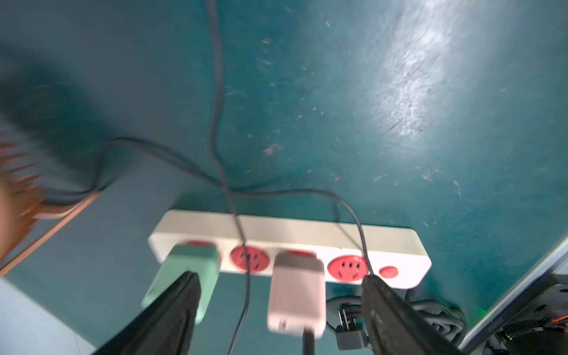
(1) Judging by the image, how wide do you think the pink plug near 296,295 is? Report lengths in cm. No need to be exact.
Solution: 4cm
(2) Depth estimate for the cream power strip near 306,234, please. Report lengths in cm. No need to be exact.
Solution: 18cm
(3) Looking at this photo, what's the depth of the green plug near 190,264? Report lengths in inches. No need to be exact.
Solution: 6in
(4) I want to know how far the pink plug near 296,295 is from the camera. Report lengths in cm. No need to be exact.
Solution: 15cm
